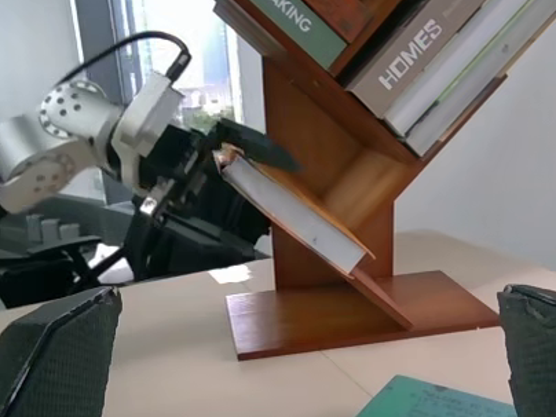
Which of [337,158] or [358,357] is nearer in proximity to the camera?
[358,357]

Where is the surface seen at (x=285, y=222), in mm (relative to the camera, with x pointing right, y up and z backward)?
(6, -11, -420)

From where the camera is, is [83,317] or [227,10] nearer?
[83,317]

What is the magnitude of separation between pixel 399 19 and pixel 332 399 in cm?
32.2

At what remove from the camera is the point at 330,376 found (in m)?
0.465

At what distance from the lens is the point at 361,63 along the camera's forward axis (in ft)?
1.596

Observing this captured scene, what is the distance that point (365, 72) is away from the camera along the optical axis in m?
0.472

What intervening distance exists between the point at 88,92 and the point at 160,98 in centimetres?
6.9

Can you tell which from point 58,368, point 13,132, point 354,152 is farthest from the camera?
point 354,152

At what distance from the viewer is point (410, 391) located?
0.395 meters

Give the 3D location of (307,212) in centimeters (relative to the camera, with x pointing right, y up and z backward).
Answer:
(2.3, -0.4, -42.5)

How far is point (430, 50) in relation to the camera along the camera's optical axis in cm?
46.9

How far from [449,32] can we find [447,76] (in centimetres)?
3.6

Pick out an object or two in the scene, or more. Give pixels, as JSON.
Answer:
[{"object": "wooden bookshelf", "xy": [354, 297]}]

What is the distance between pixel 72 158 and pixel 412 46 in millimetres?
297

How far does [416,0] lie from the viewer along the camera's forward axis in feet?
1.552

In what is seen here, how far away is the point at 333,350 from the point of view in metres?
0.509

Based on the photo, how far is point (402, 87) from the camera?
18.84 inches
